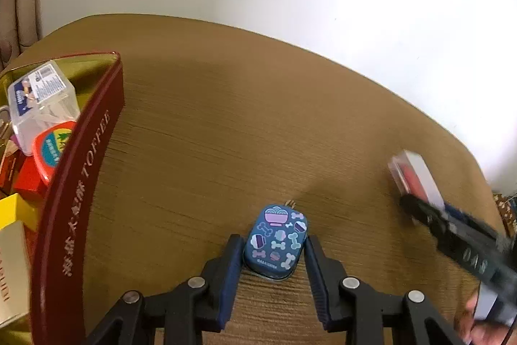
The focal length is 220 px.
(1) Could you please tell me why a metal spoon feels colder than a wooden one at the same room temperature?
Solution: Metal conducts heat away from your hand faster than wood does.
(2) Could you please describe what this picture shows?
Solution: A black gripper is poised around a small blue patterned item on a brown surface, with an open dark red toffee container full of small items on the left and another gripper holding a small object on the right.
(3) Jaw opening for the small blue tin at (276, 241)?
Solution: A grasp on the small blue tin at (276, 241) requires a jaw opening of about 2.8cm.
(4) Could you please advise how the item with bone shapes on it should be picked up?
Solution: Grip it gently by its sides.
